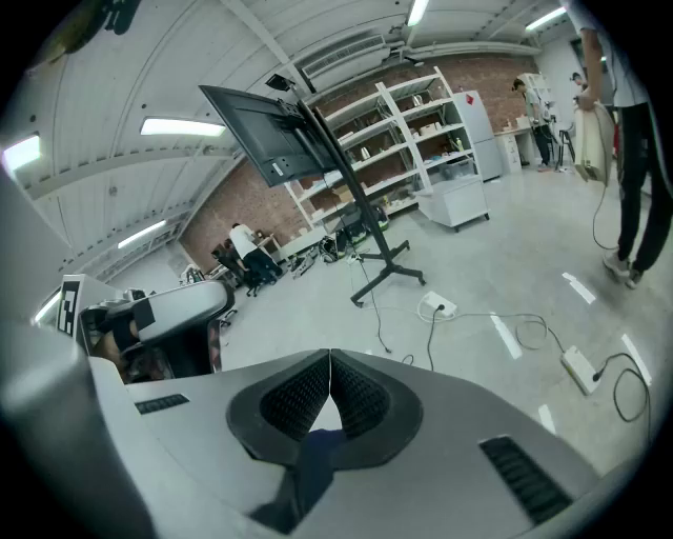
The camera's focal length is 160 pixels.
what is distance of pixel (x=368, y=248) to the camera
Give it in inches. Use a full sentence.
Along the camera's viewing axis, pixel (x=368, y=248) is 78 inches out.
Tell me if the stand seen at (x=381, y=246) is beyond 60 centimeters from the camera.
yep
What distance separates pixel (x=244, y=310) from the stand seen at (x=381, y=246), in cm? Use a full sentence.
The actual distance between pixel (x=244, y=310) and the stand seen at (x=381, y=246) is close to 247 centimeters.
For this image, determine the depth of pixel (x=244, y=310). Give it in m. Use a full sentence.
The range from the camera to pixel (x=244, y=310) is 2.51 meters.
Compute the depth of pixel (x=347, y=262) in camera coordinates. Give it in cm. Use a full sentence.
In camera coordinates, pixel (x=347, y=262) has a depth of 195 centimeters.
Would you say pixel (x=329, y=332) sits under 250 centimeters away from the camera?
yep
